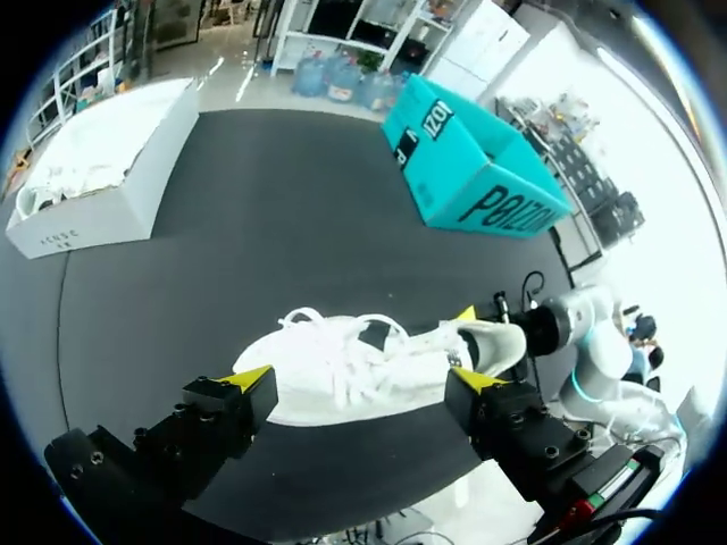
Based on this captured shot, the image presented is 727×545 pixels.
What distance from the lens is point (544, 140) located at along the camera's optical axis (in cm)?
182.4

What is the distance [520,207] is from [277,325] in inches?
17.21

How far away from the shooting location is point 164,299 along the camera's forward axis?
0.197 m

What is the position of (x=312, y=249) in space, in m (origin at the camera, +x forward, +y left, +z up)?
(0.290, 0.063, 0.037)

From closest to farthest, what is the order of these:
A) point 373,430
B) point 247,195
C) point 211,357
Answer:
point 211,357, point 373,430, point 247,195

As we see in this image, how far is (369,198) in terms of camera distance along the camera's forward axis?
35.9 centimetres

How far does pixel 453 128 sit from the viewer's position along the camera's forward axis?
281 mm

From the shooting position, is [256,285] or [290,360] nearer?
[290,360]

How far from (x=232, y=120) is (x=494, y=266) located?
57.6cm

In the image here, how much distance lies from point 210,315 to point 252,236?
10.6 centimetres

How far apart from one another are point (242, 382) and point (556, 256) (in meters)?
0.859

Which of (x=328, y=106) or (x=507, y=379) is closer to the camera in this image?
(x=507, y=379)

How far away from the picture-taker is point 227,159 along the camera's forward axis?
0.292 metres

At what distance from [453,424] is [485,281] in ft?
0.815

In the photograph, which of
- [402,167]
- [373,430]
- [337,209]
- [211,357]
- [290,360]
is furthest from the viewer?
[402,167]

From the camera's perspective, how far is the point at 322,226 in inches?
12.08

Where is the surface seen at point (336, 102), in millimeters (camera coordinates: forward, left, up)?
(1802, 255, 1656)

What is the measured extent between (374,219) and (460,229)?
174 millimetres

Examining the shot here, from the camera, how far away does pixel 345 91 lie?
5.562 ft

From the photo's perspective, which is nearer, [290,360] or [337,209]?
[290,360]

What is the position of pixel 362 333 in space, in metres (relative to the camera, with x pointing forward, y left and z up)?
(0.272, 0.001, -0.063)

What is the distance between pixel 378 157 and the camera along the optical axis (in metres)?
0.412

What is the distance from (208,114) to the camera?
12.35 inches
